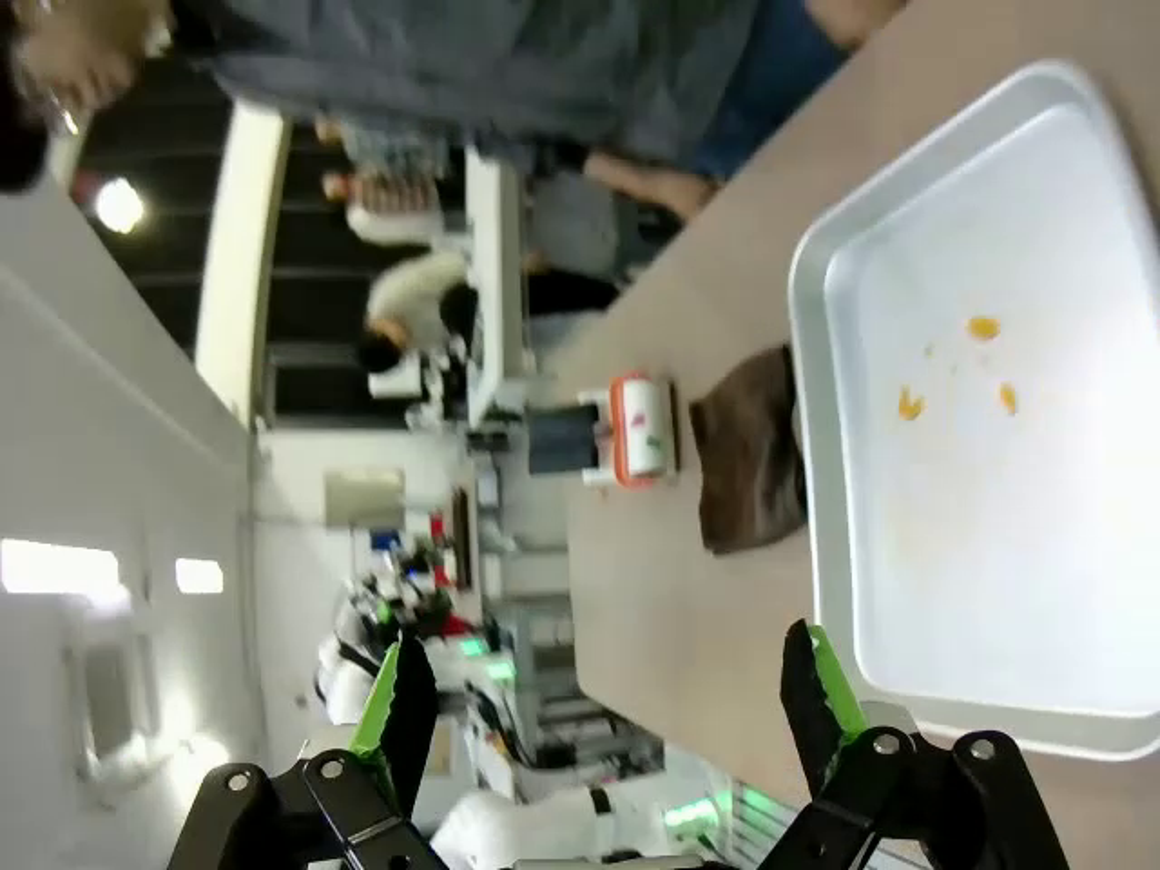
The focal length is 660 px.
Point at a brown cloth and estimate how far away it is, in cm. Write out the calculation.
Pixel: (744, 425)
Endpoints: (739, 364), (757, 546)
Apparent span = √((757 − 739)² + (546 − 364)²) = 183 px
Actual span ≈ 16.9 cm
Distance = focal length × actual span ÷ apparent span = 660 × 16.9 ÷ 183 = 61.0 cm
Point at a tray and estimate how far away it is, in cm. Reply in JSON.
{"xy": [985, 530], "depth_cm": 34.1}
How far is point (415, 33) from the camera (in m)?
0.516
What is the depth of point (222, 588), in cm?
436.0
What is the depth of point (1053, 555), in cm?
29.0
